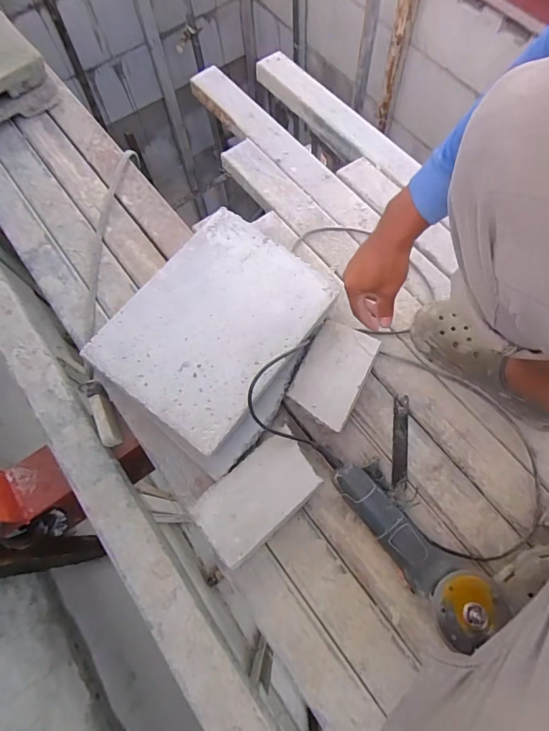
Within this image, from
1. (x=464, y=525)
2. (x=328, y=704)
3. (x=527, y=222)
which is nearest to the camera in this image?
(x=527, y=222)

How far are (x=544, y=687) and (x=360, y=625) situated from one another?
0.327 meters

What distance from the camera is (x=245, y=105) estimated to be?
0.983 m

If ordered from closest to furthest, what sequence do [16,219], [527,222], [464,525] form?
[527,222], [464,525], [16,219]

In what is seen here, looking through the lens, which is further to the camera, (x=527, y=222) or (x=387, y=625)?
(x=387, y=625)

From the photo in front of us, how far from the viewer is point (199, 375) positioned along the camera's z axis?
0.634 m

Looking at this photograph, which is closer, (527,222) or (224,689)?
(527,222)

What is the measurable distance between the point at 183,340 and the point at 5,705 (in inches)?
22.24

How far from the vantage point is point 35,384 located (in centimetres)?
74.9

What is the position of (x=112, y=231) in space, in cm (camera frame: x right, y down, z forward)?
(-34.2, -28.2, 86.4)

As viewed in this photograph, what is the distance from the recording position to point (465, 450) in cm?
67.4

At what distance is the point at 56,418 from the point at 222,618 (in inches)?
54.76

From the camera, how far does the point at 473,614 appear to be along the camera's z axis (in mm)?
519

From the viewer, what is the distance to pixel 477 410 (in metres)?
0.698

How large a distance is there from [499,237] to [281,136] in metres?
0.801

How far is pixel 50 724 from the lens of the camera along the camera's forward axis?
2.027ft

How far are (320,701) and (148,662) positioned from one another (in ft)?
1.692

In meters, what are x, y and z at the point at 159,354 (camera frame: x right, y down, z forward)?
(-0.180, -0.017, 0.643)

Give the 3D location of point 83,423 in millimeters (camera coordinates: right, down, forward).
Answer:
(-337, 103, 722)

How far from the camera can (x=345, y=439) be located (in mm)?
687

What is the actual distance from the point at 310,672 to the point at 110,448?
46.9cm

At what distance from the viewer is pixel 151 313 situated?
0.662m

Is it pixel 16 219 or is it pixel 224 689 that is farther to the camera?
pixel 16 219
